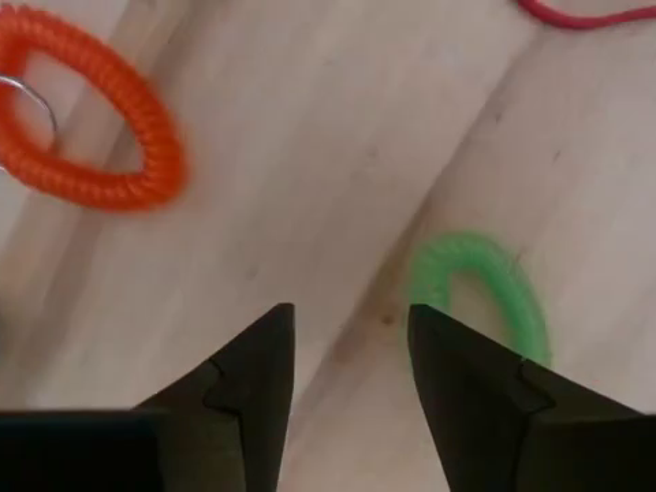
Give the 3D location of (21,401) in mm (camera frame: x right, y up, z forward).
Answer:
(-89, -45, 124)

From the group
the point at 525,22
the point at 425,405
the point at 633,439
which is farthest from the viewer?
the point at 525,22

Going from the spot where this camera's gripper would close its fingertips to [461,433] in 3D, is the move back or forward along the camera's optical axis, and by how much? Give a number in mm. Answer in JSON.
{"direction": "back", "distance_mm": 32}

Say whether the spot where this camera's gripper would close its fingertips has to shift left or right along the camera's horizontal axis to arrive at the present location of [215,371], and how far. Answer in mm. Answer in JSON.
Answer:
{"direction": "left", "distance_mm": 25}

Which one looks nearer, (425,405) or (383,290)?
(425,405)

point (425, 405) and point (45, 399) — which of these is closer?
point (425, 405)

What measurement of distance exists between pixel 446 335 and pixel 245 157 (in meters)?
0.07

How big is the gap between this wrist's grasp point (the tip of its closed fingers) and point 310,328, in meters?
0.02

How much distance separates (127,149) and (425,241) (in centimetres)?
8.4

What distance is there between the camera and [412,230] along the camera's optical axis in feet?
0.40

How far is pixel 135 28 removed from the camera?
0.372ft

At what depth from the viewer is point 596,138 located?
0.12 meters

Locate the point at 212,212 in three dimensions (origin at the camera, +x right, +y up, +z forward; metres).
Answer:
(-0.031, 0.009, 0.119)

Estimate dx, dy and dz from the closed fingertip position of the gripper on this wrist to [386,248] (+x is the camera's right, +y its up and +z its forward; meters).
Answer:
(0.009, 0.020, 0.012)

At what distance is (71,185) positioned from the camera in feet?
0.36

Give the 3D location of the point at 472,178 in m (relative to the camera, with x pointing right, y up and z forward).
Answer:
(0.038, 0.018, 0.120)

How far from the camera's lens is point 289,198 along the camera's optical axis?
0.12 m

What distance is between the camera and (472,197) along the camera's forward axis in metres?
0.12

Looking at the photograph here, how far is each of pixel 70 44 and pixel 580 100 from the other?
0.436 feet

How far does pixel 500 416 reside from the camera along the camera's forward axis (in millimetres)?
64

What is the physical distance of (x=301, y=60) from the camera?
11.5 centimetres

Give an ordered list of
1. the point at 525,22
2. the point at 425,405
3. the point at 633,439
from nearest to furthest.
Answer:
the point at 633,439
the point at 425,405
the point at 525,22

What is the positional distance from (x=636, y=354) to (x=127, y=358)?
14.4 cm

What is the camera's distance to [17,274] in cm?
12.0

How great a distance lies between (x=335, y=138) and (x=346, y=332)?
0.05m

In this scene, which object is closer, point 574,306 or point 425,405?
point 425,405

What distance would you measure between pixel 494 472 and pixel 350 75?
3.73 inches
